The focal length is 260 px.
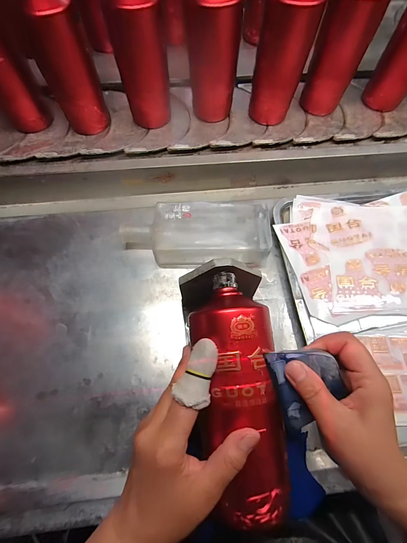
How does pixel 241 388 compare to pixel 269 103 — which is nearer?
pixel 241 388

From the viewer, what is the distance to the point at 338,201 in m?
0.464

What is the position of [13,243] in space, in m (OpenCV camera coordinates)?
(-0.312, -0.046, 0.435)

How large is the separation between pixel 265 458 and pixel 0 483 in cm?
30.4

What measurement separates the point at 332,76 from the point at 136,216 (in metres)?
0.429

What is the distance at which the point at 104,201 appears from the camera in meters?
0.516

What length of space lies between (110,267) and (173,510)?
0.313 meters

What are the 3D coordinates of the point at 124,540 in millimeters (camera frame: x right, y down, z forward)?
(-61, 206, 203)

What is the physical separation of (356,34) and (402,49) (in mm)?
108

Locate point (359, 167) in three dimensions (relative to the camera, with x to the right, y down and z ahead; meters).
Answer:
(0.293, -0.196, 0.496)

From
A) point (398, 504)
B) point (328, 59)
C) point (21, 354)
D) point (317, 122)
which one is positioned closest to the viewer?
point (398, 504)

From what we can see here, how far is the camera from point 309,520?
35.4 centimetres

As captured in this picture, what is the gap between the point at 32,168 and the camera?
45.6 cm

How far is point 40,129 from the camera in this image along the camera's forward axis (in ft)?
1.672

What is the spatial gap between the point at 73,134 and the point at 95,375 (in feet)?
1.462

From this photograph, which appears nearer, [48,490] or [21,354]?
[48,490]

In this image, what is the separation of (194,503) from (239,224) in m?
0.323

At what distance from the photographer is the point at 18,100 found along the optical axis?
458 millimetres

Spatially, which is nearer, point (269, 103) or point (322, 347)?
point (322, 347)

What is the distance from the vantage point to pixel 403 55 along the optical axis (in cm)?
45.7

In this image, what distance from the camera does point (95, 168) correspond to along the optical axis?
460mm

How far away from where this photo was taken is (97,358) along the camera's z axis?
361 millimetres

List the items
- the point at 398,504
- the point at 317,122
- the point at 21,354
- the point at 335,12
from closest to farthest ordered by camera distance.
the point at 398,504 < the point at 21,354 < the point at 335,12 < the point at 317,122
